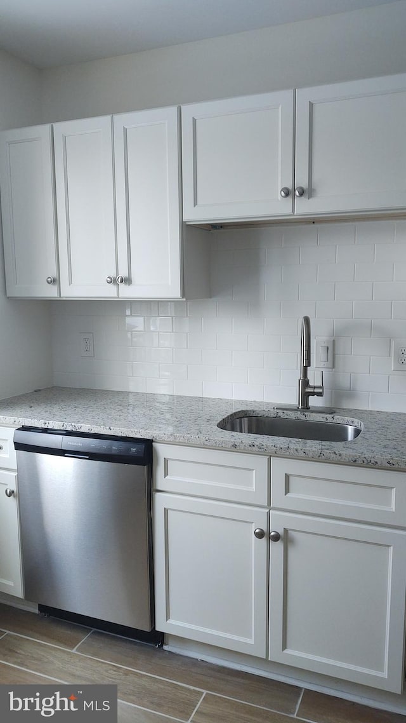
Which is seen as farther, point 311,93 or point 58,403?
point 58,403

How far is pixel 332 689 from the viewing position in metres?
2.03

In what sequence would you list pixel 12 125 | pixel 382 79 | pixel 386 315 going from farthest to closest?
pixel 12 125 → pixel 386 315 → pixel 382 79

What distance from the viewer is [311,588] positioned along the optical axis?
1956 mm

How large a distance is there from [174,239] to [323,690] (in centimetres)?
182

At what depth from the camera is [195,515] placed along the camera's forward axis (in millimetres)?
2105

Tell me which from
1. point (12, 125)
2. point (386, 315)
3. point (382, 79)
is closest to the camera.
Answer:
point (382, 79)

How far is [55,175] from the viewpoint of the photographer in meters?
2.57

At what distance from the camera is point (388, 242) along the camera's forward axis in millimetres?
2305

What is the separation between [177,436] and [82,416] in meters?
0.51

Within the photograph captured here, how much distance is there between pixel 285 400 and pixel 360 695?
3.87 feet

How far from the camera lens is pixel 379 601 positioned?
186 cm

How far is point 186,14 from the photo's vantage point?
2.33m

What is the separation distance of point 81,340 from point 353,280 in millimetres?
1456

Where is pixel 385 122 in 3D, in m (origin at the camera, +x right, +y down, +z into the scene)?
(0.65, -0.85, 1.98)

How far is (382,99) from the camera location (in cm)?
198

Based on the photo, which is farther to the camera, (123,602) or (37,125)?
(37,125)

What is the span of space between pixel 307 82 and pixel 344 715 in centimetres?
245

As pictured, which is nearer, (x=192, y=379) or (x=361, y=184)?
(x=361, y=184)

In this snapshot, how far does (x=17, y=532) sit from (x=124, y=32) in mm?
2260

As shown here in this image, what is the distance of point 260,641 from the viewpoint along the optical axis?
6.73 ft

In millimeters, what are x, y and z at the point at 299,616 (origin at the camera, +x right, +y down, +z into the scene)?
(342, 906, 1987)

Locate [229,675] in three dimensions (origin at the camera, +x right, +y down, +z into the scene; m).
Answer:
(0.10, 1.20, 2.14)
